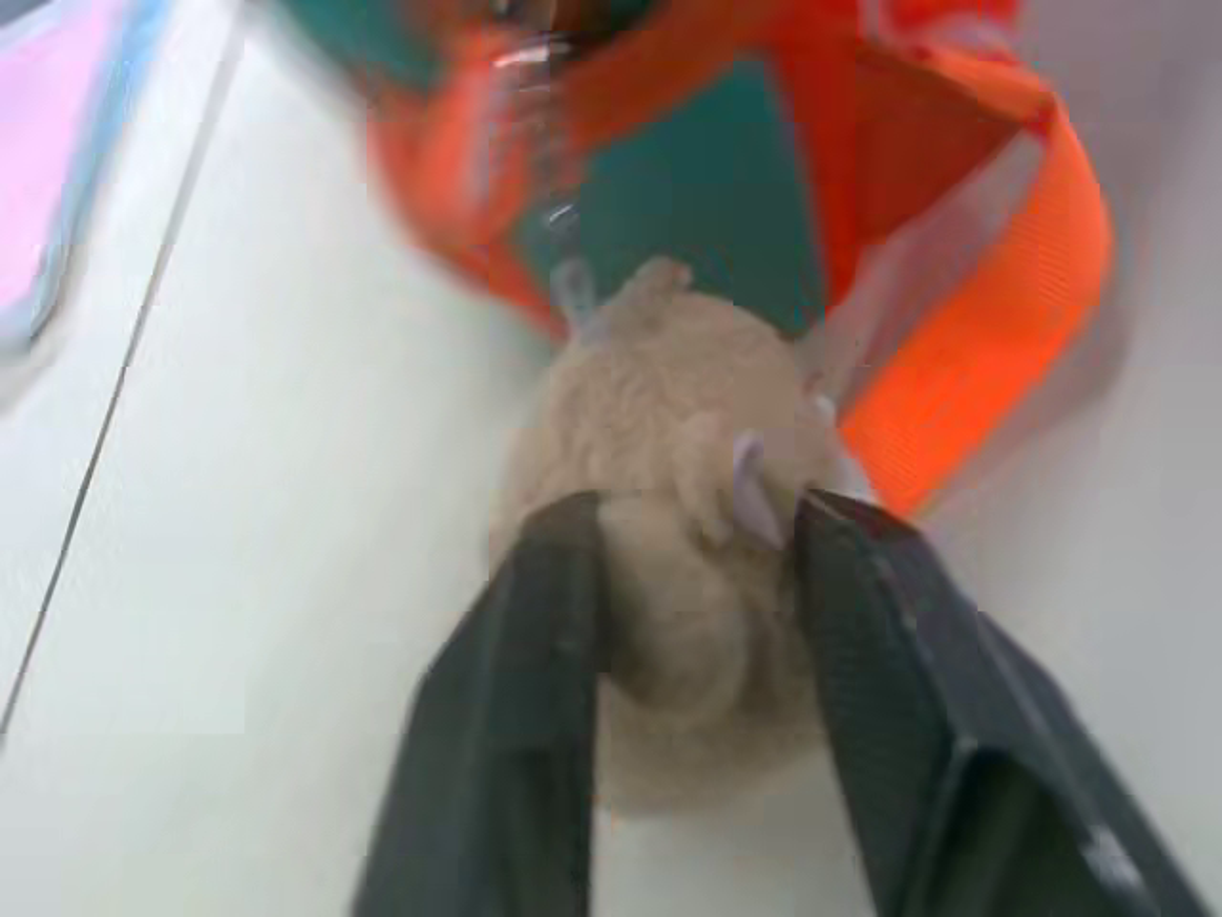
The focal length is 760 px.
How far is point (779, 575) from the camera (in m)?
0.09
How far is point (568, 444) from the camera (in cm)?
9.9
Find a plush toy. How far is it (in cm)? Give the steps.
Pixel: (676, 411)
Edge pixels: (590, 326), (784, 761)
Apparent size = √((784 − 590)² + (761 − 326)²) = 476 px
Actual size ≈ 6.4 cm
Distance = focal length × actual size / apparent size = 760 × 6.4 / 476 = 10.2 cm
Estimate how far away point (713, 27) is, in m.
0.09
